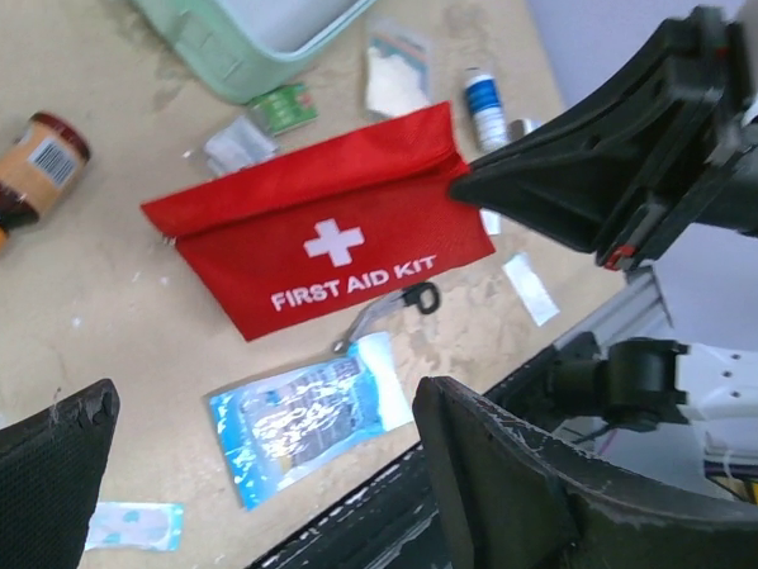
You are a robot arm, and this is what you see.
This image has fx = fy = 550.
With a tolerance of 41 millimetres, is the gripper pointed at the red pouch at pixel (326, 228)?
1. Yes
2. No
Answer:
2
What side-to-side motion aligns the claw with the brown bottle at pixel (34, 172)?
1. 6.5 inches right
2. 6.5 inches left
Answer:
2
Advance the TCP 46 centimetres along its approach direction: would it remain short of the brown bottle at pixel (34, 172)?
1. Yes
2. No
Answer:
2
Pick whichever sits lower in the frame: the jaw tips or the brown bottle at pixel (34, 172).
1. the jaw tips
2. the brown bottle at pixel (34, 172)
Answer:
1
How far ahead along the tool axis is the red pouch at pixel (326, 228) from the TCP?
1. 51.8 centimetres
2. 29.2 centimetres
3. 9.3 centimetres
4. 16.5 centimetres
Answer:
4
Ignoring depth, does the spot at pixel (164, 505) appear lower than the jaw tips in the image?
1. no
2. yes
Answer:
2
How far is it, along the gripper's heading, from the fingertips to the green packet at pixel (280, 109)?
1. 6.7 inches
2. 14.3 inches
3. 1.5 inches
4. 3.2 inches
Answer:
2
